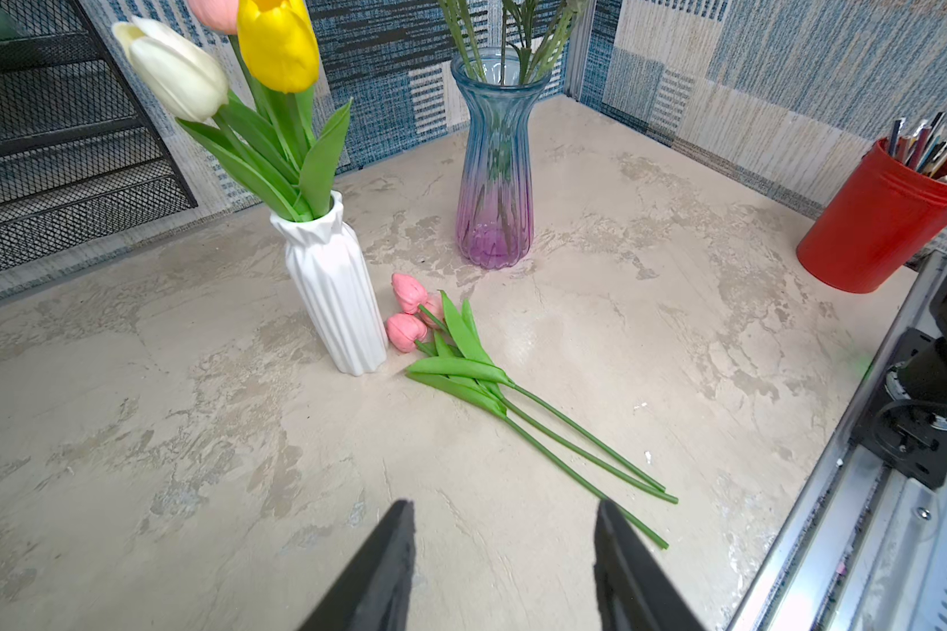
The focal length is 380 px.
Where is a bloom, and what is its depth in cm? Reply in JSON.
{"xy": [177, 69], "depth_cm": 17.2}
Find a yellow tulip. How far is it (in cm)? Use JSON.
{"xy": [280, 50], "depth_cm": 16.4}
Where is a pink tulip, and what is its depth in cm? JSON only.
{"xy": [405, 328], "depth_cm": 40.7}
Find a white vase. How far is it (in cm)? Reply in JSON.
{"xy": [326, 262], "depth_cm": 29.5}
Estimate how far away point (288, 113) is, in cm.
21.2
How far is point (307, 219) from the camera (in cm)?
27.6
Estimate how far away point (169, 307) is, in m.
0.455
